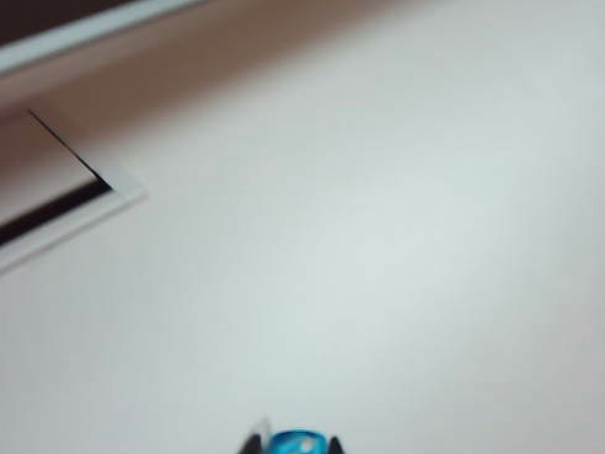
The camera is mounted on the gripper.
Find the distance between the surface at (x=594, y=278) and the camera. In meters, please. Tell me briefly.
The distance from the camera to the surface at (x=594, y=278) is 0.263 meters.
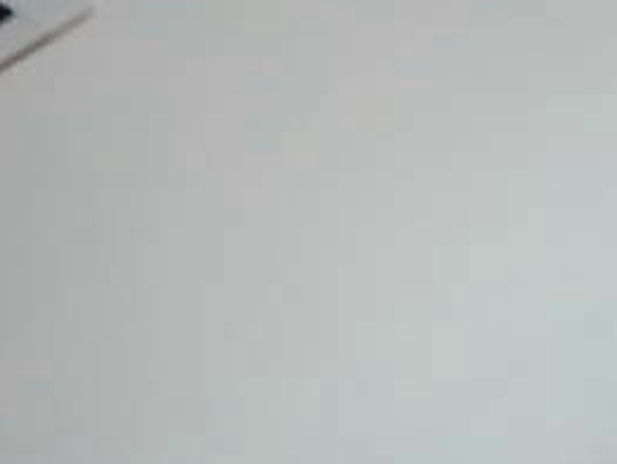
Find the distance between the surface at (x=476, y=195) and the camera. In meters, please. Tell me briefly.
The distance from the camera to the surface at (x=476, y=195) is 0.184 meters.
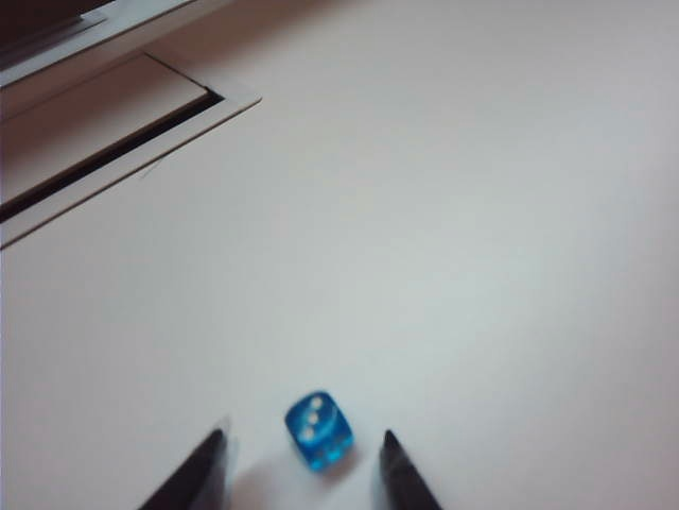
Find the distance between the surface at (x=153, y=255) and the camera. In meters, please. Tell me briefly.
The distance from the camera to the surface at (x=153, y=255) is 0.164 meters.
